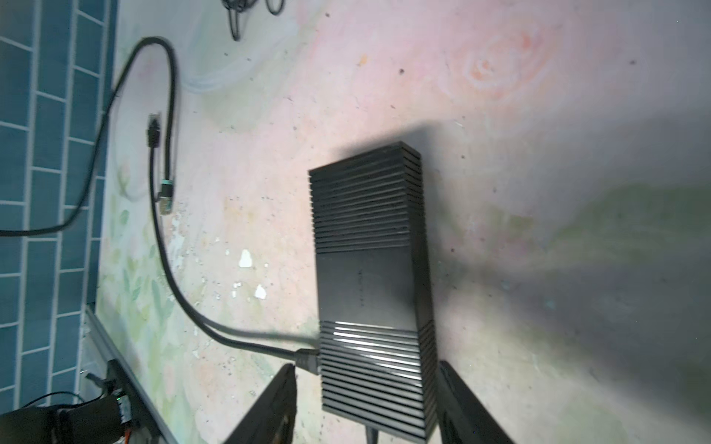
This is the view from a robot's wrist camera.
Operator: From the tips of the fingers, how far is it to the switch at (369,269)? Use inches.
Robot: 2.1in.
